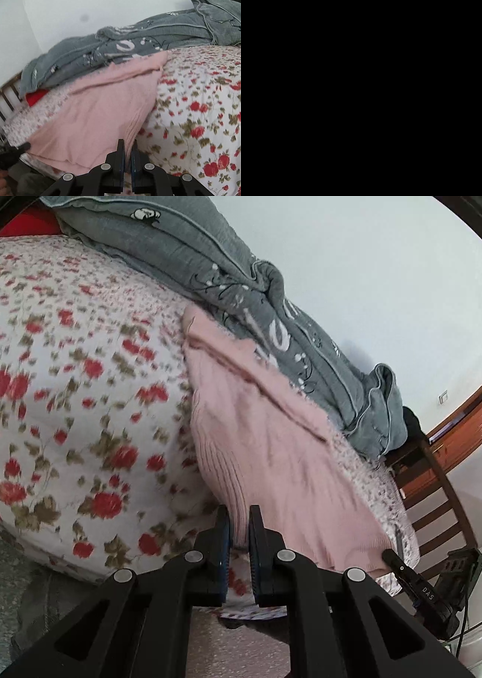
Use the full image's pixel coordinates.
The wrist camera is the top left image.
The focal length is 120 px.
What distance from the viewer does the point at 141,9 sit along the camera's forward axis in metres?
0.733

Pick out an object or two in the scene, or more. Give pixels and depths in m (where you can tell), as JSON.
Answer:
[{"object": "floral bedspread", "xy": [223, 115], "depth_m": 0.129}, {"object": "grey quilt", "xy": [144, 42], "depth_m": 0.559}, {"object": "white wall", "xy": [66, 7]}]

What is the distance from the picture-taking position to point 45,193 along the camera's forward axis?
0.144ft

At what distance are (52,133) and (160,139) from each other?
0.896ft

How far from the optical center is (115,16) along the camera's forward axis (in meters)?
0.813

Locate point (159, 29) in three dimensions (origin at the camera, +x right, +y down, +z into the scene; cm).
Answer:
(18.1, -34.2, 50.6)

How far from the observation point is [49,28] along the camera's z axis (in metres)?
0.983

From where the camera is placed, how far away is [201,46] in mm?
443

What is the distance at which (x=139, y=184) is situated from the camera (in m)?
0.061

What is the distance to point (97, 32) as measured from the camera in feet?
2.214

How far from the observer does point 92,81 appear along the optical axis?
0.441m

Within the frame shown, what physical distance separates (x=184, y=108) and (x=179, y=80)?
0.089 metres

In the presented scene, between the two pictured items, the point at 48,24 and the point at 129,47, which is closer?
the point at 129,47

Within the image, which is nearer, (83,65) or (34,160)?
(34,160)

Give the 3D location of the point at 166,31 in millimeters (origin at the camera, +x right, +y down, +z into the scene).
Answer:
(213, -327, 492)

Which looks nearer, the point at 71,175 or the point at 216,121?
the point at 71,175

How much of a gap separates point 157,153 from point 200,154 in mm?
63

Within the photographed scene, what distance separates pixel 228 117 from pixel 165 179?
0.146 meters
